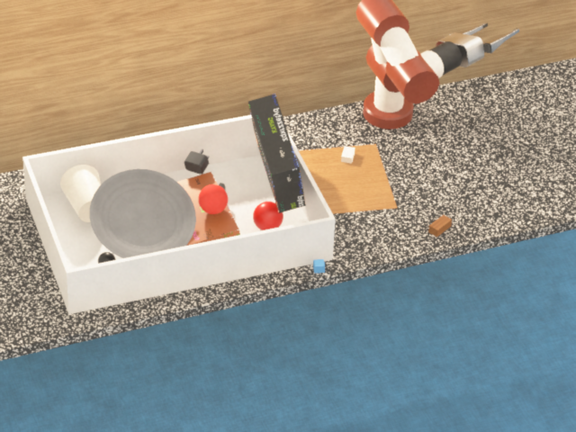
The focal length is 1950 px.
Operator: What distance is the spot at (113, 204) from the camera at?
Robot: 14.1 feet
Operator: What distance is the plate @ (141, 213) from the camera at?
Robot: 14.1 feet
Operator: What distance is the cup @ (80, 188) from the camera at?
Robot: 14.3 feet
Operator: What distance is the box @ (277, 153) from the camera at?
Robot: 13.9 feet
